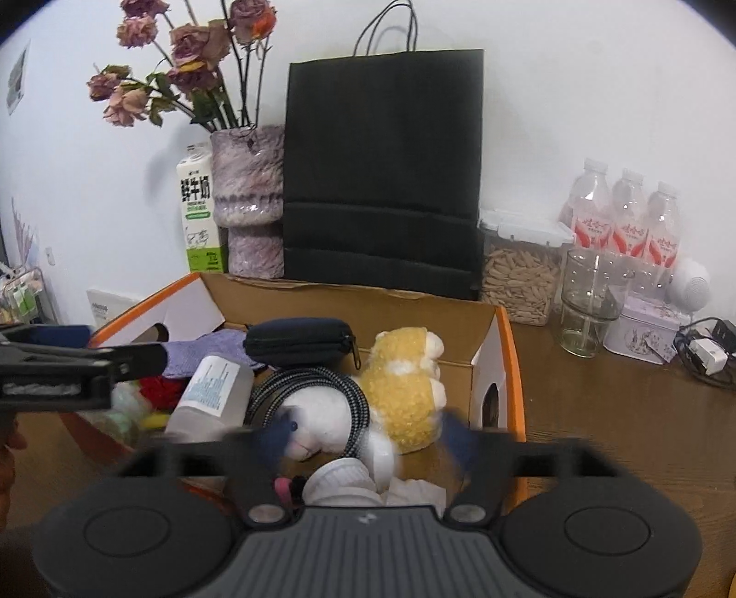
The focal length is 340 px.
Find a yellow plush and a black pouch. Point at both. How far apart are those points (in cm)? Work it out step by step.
Yellow plush: at (402, 387), depth: about 21.6 cm
Black pouch: at (290, 341), depth: about 21.0 cm
Offset in the image plane: about 7.6 cm
Depth offset = 21.6 - 21.0 = 0.6 cm
Total distance = sqrt(offset in the image plane^2 + depth offset^2) = sqrt(7.6^2 + 0.6^2) = 7.6 cm
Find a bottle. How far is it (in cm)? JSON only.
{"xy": [586, 212], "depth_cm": 35.9}
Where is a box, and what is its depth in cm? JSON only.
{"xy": [192, 304], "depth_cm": 34.5}
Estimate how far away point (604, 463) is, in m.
0.067
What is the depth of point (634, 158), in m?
0.333
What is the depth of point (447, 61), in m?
0.279
